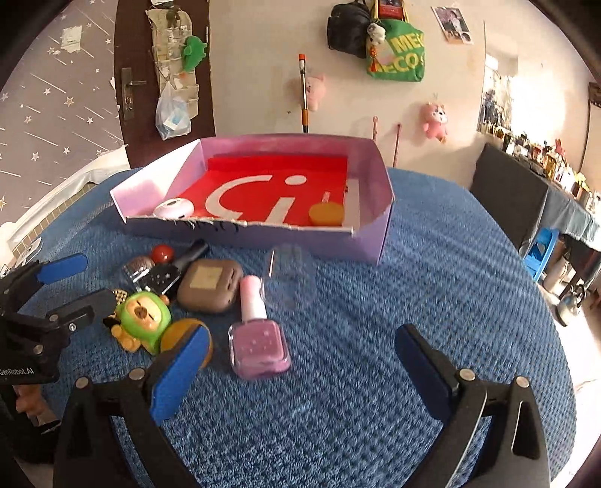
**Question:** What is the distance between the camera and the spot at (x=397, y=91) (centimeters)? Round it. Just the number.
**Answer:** 97

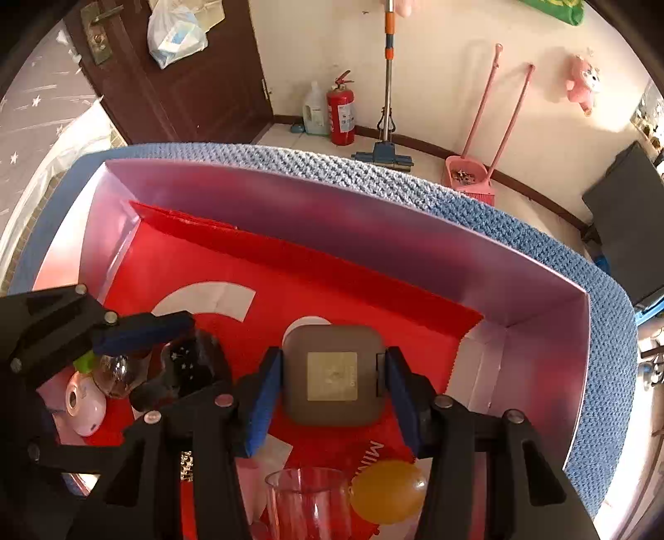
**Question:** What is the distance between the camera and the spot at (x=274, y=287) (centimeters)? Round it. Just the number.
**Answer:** 14

